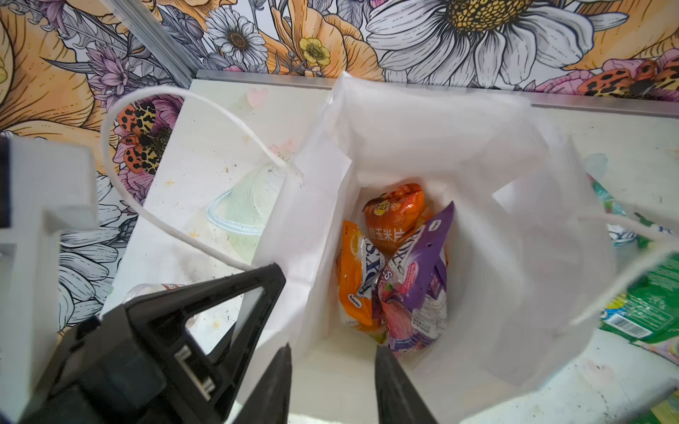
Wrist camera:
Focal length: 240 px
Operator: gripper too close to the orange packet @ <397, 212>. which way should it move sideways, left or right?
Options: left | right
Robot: left
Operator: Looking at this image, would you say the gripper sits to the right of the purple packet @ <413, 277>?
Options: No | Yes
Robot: No
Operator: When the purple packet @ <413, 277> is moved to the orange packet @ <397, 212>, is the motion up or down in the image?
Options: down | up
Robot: up
